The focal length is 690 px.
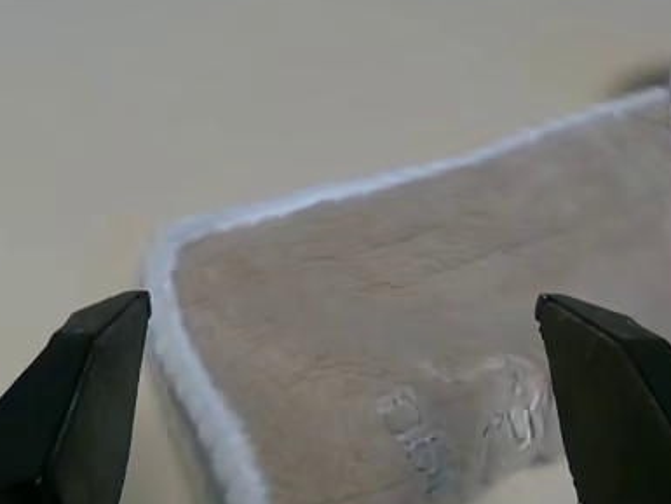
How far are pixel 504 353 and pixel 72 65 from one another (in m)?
0.227

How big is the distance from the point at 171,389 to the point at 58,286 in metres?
0.056

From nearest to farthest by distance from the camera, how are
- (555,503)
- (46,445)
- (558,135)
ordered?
(46,445), (555,503), (558,135)

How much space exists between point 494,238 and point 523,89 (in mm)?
114

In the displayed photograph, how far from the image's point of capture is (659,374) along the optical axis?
94 mm

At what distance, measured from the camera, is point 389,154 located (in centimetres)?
28.7

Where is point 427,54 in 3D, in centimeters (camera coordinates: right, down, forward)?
(4.5, -9.7, 34.2)

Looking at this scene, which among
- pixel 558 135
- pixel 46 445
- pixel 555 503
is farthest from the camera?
pixel 558 135

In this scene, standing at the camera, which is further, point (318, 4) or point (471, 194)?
point (318, 4)

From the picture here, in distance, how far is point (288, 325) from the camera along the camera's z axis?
221 millimetres

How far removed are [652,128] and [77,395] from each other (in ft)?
0.886

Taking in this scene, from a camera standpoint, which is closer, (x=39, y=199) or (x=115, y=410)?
(x=115, y=410)

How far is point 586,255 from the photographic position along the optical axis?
0.800 ft

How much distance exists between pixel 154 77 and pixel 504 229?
0.553 feet

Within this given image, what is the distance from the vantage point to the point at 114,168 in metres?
0.263

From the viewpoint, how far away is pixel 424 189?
10.06 inches

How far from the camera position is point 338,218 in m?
0.241

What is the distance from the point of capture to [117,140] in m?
0.275

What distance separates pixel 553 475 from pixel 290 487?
7.4 centimetres

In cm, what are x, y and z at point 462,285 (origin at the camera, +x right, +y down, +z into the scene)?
(4.2, 1.1, 23.5)

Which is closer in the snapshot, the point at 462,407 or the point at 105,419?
the point at 105,419

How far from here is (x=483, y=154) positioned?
27.5 cm

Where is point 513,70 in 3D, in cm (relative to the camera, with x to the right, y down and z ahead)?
(8.6, -8.8, 34.1)
